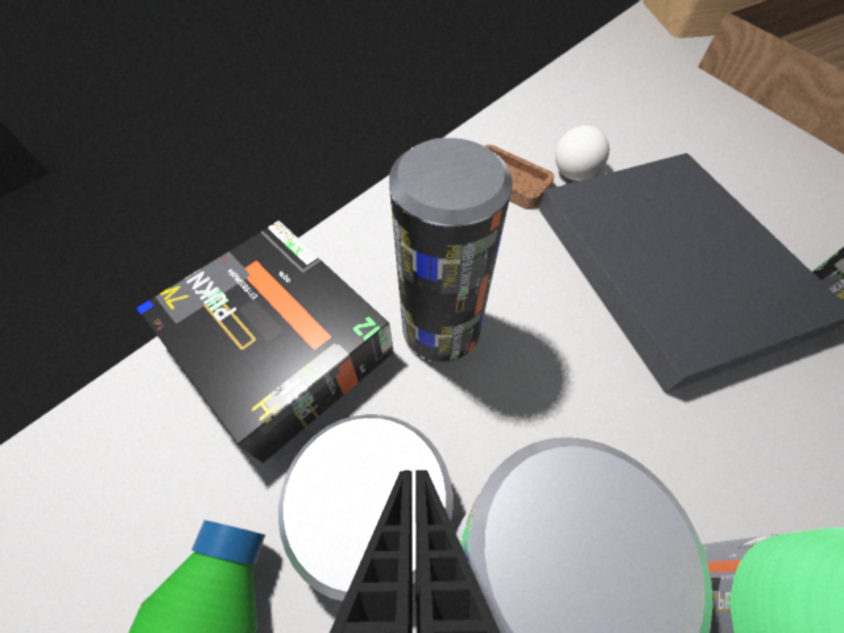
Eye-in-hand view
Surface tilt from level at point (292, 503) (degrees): 1
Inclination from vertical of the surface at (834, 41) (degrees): 90
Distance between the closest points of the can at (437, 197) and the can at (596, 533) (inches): 3.3
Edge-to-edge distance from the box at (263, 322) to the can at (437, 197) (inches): 0.4
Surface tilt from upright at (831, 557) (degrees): 23
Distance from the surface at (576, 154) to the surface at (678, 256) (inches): 4.4
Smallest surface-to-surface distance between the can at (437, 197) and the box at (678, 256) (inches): 3.5
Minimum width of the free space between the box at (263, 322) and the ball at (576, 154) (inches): 8.3
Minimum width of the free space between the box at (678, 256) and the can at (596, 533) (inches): 4.2
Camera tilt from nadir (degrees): 32
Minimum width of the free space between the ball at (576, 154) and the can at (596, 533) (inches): 10.1
